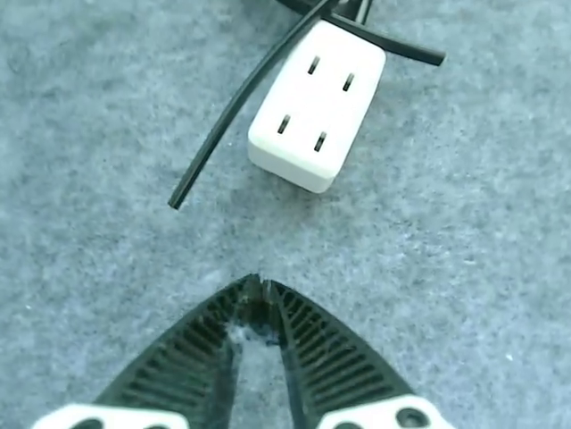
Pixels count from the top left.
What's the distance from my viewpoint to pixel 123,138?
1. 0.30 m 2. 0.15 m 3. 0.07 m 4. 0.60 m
2.
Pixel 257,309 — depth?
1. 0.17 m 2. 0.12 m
2.
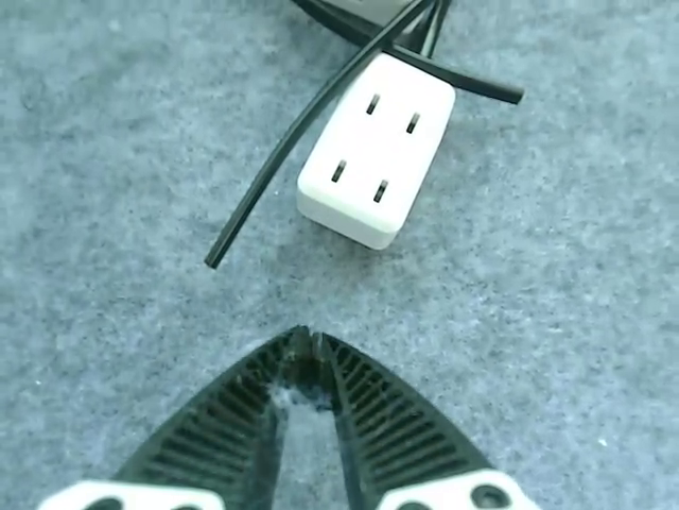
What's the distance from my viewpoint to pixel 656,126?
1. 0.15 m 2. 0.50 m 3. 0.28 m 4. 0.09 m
1.
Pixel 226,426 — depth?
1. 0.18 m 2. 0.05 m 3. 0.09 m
3.
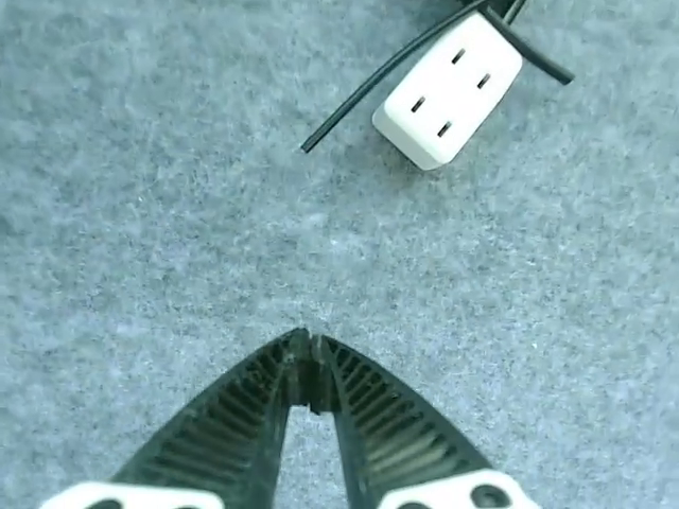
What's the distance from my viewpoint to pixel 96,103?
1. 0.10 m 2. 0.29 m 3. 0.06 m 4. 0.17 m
4.
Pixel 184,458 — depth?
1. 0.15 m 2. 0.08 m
2.
